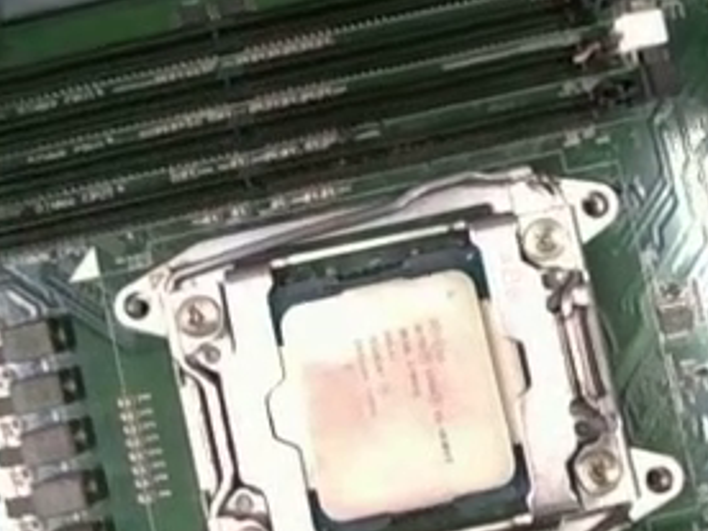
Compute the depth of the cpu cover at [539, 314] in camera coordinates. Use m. 0.198 meters.
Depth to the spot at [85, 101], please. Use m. 0.206 meters.
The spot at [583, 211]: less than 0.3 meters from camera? Yes.
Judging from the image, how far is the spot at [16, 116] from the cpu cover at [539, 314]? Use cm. 11.2 centimeters.
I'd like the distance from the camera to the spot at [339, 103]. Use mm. 204 millimeters.
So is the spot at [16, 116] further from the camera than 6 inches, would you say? Yes.
